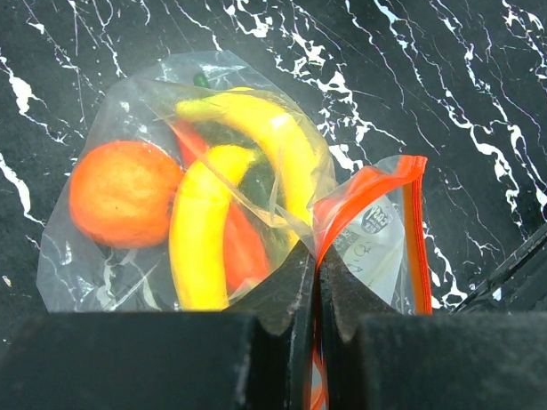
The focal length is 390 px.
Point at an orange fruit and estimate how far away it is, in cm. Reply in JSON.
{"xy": [125, 178], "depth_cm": 24.1}
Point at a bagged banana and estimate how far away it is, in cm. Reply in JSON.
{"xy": [180, 219], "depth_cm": 25.4}
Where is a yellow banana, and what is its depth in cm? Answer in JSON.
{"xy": [202, 200], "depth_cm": 25.9}
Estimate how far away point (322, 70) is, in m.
0.355
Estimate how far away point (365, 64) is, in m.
0.370
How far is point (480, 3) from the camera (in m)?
0.428
